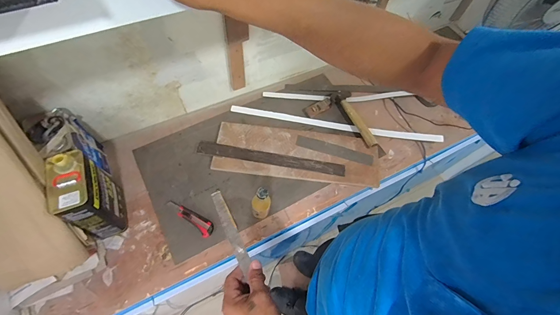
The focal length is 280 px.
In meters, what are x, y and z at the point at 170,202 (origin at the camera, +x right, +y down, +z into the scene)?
(-0.369, 0.151, 0.949)

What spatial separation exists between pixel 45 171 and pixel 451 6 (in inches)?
64.80

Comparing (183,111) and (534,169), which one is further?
(183,111)

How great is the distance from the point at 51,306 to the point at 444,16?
6.075 feet

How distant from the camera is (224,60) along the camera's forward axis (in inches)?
37.86

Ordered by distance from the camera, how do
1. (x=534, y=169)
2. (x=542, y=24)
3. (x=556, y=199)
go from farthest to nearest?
(x=542, y=24), (x=534, y=169), (x=556, y=199)

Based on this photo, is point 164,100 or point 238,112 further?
point 238,112

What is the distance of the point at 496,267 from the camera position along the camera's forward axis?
0.678 ft

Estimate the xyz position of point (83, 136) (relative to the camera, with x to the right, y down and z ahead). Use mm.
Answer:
(-604, -65, 865)

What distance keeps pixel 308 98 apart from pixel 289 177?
37.6 centimetres

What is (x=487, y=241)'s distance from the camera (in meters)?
0.222

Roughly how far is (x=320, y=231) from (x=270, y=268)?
35.9 cm

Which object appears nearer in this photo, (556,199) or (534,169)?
(556,199)

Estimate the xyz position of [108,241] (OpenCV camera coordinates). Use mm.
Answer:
(-527, 260, 866)

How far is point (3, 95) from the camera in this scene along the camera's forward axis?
713 mm

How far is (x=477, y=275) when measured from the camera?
21.8cm

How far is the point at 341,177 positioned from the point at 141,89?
74.2 centimetres

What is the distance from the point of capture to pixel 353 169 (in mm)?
1034

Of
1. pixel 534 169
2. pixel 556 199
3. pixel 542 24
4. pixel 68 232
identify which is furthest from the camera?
pixel 542 24

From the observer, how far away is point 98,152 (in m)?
0.930

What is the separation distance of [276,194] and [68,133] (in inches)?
25.37

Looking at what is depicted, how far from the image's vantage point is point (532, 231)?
0.646 ft

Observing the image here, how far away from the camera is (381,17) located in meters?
0.317
